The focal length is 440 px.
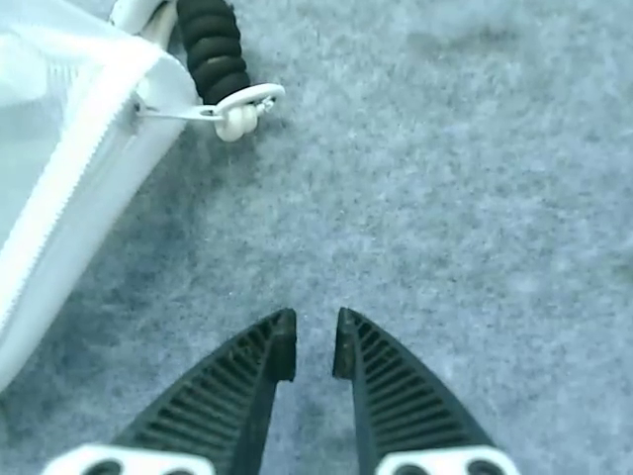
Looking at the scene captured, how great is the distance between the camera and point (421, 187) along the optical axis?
0.139 metres

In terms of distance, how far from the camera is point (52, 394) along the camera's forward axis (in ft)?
0.469

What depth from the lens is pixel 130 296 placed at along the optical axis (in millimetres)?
144

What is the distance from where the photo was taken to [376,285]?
13.6cm

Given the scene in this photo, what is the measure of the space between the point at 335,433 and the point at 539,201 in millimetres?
92

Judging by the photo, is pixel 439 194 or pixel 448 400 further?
pixel 439 194

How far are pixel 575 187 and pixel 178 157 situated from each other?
0.125 metres

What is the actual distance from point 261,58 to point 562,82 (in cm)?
9.6

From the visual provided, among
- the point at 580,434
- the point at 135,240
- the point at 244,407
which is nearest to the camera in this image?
the point at 244,407

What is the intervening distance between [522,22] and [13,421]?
0.682 ft

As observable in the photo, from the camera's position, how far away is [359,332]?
11.4 centimetres

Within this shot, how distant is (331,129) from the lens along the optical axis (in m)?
0.144

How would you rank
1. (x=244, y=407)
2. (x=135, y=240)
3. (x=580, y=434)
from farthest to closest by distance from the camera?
(x=135, y=240)
(x=580, y=434)
(x=244, y=407)

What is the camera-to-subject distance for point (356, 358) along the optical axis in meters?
0.105

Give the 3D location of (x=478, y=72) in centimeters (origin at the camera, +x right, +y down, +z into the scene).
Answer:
(4.7, -5.2, 14.2)

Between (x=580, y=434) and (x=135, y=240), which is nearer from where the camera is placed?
(x=580, y=434)

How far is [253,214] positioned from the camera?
0.469ft

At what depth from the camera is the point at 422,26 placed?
0.146 m

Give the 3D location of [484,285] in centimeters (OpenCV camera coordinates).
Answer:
(4.6, 1.4, 13.3)

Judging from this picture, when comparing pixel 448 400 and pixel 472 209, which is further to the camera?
pixel 472 209

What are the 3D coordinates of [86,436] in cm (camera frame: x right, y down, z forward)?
(-7.6, 6.2, 14.0)

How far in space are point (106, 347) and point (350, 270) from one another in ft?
0.268

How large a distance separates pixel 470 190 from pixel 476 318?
1.52 inches
